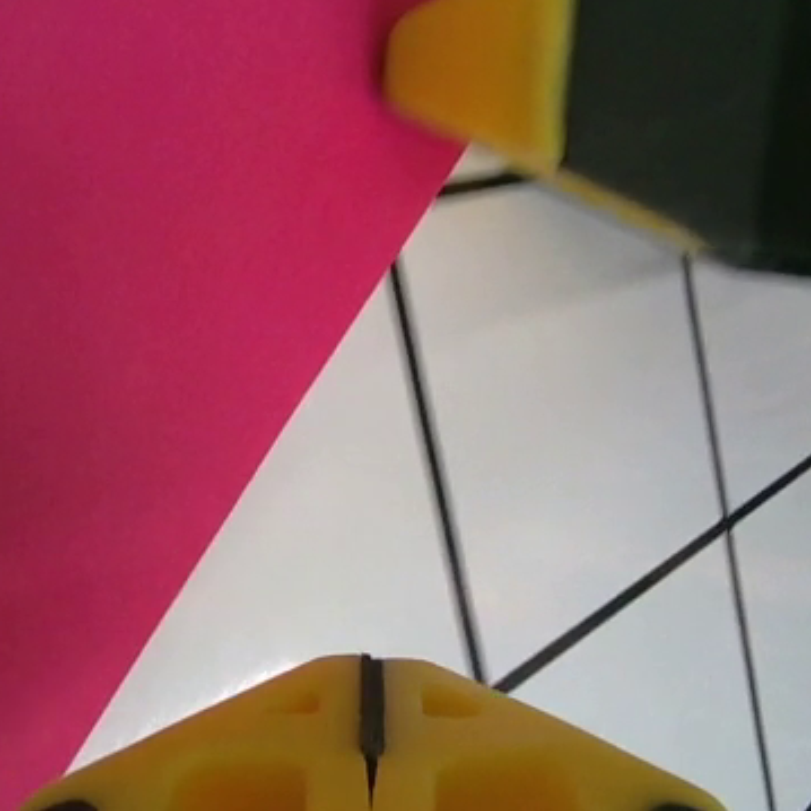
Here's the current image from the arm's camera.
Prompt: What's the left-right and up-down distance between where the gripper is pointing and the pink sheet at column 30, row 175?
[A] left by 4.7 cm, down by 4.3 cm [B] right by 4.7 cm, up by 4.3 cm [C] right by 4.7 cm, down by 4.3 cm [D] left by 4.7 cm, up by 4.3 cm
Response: D

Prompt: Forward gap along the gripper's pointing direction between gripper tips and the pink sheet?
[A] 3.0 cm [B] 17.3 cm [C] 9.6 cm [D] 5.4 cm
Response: D

